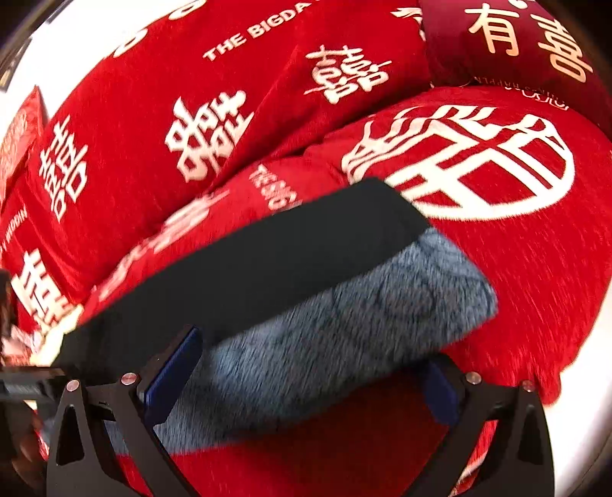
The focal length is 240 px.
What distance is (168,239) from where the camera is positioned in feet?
1.17

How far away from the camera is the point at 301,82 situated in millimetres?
354

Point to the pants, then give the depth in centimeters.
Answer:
[268,268], 14.7 centimeters

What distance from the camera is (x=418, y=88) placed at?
0.37 metres

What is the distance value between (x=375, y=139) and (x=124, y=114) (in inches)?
20.20

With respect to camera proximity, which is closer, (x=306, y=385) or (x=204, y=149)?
(x=306, y=385)

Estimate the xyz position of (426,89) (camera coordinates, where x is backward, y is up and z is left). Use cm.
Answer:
(-38.2, 39.7, -29.2)

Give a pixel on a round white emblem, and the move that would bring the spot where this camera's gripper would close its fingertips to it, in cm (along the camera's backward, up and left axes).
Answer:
[471, 164], offset (-2.9, 12.2, -15.3)

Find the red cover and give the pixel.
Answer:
(536, 268)

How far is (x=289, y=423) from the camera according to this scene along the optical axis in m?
0.10

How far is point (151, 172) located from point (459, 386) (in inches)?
21.36

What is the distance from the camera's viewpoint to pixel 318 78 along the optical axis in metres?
0.35

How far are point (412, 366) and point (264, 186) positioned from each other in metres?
0.30

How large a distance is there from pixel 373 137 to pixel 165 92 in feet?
1.41

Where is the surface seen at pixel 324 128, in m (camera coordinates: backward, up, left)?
(-0.394, 0.246, -0.045)

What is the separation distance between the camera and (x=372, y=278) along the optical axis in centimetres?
11.7

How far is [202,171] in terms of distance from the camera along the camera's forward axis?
42.1 centimetres

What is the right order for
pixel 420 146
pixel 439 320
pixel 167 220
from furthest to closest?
1. pixel 167 220
2. pixel 420 146
3. pixel 439 320

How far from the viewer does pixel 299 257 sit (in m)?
0.14

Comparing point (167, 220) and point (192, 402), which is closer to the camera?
point (192, 402)
